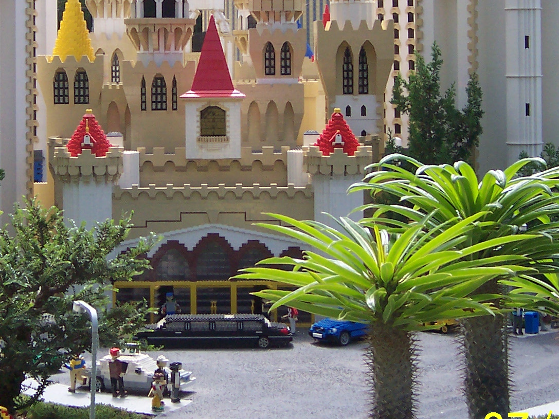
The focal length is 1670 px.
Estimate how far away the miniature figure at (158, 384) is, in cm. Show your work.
Opposite edges: (162, 356), (153, 412)
Physical span ≈ 11.8 cm
Apparent span = √((162 - 153)² + (412 - 356)²) = 57 px
Distance = focal length × physical span / apparent span = 1670 × 11.8 / 57 = 345.7 cm
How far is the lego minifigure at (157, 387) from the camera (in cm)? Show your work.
Opposite edges: (162, 356), (153, 411)
Physical span ≈ 11.9 cm
Apparent span = √((162 - 153)² + (411 - 356)²) = 56 px
Distance = focal length × physical span / apparent span = 1670 × 11.9 / 56 = 354.9 cm
